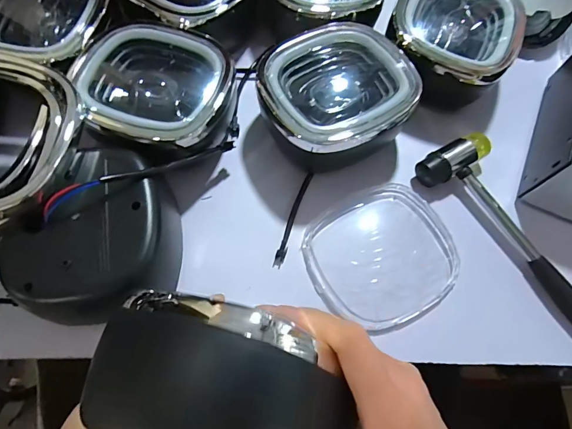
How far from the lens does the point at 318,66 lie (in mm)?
372

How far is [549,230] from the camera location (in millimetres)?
456

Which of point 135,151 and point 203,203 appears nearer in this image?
point 135,151

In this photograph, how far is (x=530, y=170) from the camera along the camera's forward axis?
15.20 inches

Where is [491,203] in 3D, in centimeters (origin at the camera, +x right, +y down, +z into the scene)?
(21.2, -1.1, 37.2)

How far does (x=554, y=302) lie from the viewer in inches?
13.36

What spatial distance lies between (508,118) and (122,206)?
0.448 metres

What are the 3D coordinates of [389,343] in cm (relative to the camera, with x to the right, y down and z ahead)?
(9.4, 11.8, 32.7)

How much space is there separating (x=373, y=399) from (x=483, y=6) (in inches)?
17.25

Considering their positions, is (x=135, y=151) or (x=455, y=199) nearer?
(x=135, y=151)

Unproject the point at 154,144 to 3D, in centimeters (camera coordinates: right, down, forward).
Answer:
(-12.4, -6.6, 33.9)

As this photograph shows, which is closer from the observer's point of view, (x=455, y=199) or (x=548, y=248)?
(x=455, y=199)

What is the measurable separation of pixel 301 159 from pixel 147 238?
18.3 centimetres

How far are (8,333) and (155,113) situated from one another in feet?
0.806

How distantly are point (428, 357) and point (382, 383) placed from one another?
17.7cm

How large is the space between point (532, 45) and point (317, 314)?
1.618 ft

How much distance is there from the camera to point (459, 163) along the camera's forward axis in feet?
1.234

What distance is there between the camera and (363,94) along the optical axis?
368mm

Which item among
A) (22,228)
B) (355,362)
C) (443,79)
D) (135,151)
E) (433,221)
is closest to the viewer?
(355,362)

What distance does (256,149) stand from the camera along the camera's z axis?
0.402 meters

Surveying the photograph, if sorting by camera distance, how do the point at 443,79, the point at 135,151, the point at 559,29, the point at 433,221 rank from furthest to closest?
1. the point at 559,29
2. the point at 443,79
3. the point at 433,221
4. the point at 135,151

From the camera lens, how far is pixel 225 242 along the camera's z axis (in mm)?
361

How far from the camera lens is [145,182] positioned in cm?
31.6
